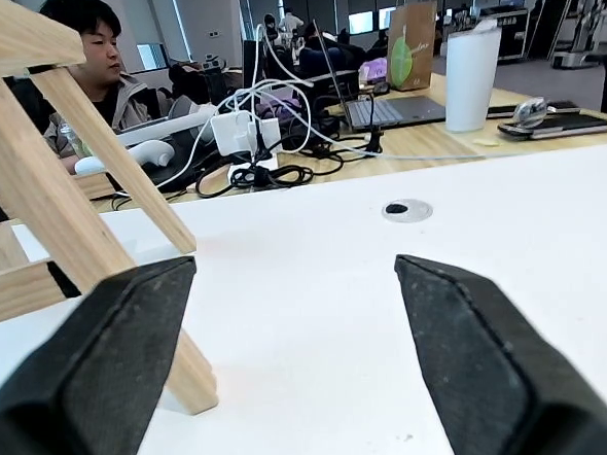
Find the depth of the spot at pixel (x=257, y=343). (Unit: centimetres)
roughly 23.5 cm
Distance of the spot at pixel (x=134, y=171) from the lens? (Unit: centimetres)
roughly 30.9 cm
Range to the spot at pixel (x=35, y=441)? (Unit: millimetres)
roughly 45 mm
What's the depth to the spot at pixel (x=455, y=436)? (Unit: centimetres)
roughly 6.7 cm
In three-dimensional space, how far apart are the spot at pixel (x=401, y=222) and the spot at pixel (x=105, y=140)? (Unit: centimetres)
roughly 31.3 cm
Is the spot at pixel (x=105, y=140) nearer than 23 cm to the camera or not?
no
